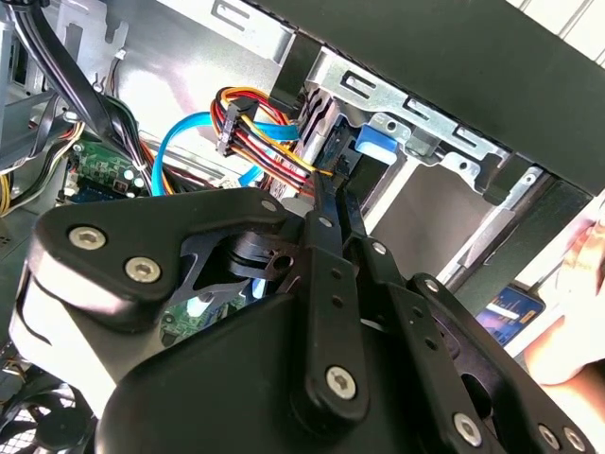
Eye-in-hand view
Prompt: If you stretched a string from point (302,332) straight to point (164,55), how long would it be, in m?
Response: Around 0.271m, point to point.

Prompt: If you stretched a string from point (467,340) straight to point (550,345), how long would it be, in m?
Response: Around 0.513m, point to point.

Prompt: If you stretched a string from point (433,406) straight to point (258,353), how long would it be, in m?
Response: Around 0.033m, point to point.

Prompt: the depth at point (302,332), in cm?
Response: Roughly 7.4cm from the viewpoint.

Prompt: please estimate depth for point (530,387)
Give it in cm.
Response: Looks like 8.8cm.

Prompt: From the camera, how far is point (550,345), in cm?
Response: Roughly 50.0cm.

